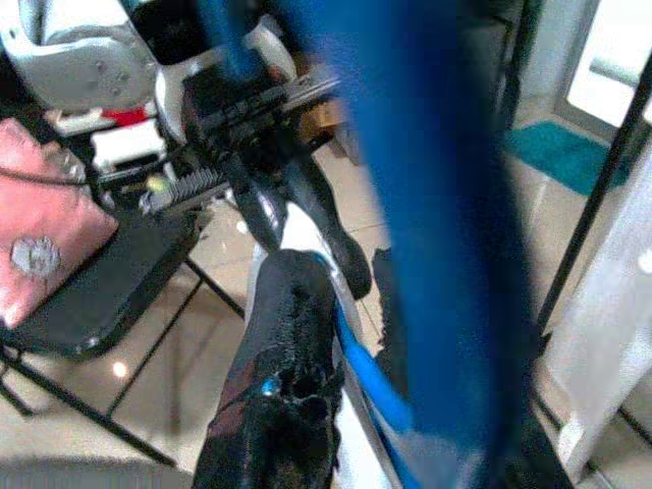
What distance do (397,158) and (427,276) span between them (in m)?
0.022

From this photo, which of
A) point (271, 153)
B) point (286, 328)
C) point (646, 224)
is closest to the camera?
point (286, 328)

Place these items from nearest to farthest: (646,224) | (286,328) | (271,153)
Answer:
(286,328), (271,153), (646,224)

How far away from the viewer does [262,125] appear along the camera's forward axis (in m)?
0.170

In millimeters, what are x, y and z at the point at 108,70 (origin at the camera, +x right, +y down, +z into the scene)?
(-115, -87, 217)

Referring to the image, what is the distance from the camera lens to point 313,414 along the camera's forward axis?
64 mm

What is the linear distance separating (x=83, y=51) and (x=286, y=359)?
0.218 metres

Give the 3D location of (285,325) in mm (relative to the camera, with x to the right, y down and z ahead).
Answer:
(-7, 15, 68)

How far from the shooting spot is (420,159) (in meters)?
0.069

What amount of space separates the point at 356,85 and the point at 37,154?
0.907 meters

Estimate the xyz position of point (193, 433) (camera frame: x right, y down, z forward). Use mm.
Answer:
(-312, 466, 960)

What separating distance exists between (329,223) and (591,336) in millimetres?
800

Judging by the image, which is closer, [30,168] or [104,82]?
[104,82]

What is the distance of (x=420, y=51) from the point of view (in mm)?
65

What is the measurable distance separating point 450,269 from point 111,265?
89.5 cm

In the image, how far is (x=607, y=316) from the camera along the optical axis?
2.293 ft

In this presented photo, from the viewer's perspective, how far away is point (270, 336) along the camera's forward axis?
0.067 meters

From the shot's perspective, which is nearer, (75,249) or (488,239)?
(488,239)

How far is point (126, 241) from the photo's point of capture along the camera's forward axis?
0.884 metres

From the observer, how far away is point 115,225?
0.906m

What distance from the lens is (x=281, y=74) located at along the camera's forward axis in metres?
0.183

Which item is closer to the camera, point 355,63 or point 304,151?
point 355,63

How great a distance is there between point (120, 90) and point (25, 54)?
44 mm
